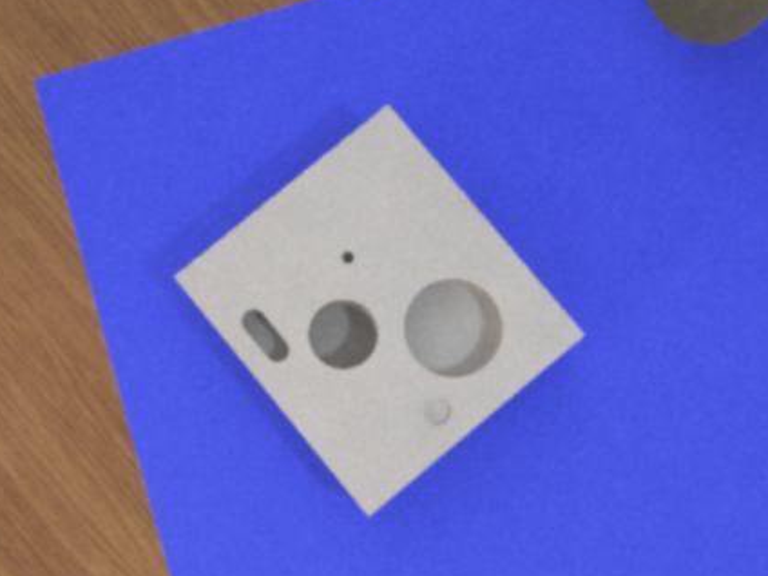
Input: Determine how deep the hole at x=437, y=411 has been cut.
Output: 0.3 centimetres.
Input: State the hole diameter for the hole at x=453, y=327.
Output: 4.5 centimetres.
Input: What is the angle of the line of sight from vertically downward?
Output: 8°.
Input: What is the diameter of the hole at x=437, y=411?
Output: 1.2 centimetres.
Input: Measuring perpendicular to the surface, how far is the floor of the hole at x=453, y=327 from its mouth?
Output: 1.6 centimetres.
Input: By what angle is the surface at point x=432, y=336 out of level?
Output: 0°.
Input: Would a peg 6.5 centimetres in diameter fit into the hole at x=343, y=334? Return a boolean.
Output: False
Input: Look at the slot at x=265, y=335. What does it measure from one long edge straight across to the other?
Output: 1.1 centimetres.
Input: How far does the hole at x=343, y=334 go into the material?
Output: 2.7 centimetres.
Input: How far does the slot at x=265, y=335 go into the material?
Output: 1.5 centimetres.
